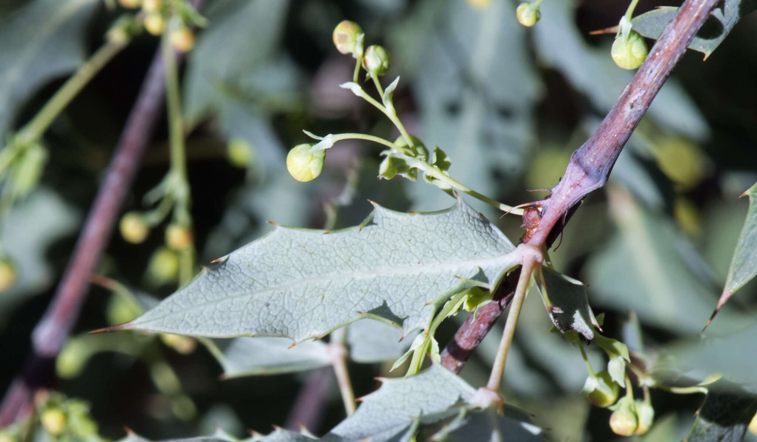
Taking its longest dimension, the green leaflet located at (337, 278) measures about 3 centimeters.
